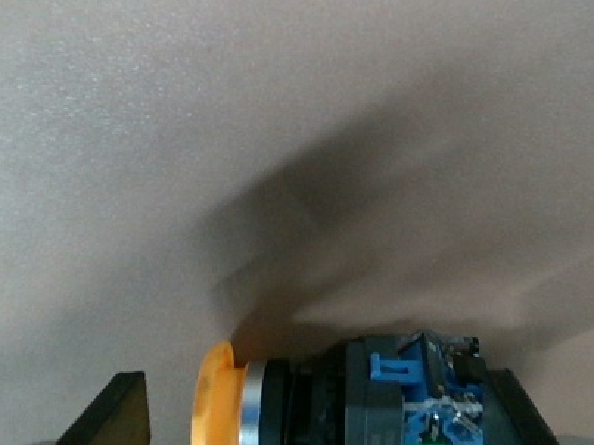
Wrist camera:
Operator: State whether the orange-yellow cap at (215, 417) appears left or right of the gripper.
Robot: left
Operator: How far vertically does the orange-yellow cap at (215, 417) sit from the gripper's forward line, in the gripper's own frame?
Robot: down 2 mm
